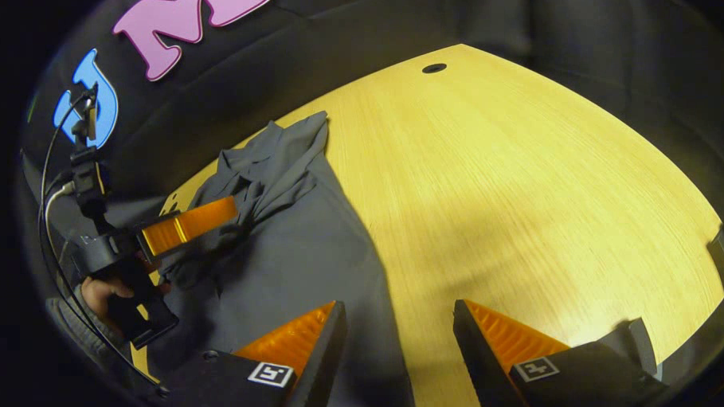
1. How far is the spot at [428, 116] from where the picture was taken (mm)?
Around 349 millimeters.
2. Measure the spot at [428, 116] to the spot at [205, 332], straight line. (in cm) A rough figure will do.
Approximately 47 centimeters.
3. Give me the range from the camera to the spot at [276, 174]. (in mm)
Approximately 350 millimeters.
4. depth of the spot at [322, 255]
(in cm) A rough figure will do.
Close to 26 centimeters.
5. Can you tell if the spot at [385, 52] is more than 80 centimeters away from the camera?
nope
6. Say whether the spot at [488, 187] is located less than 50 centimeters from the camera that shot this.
yep
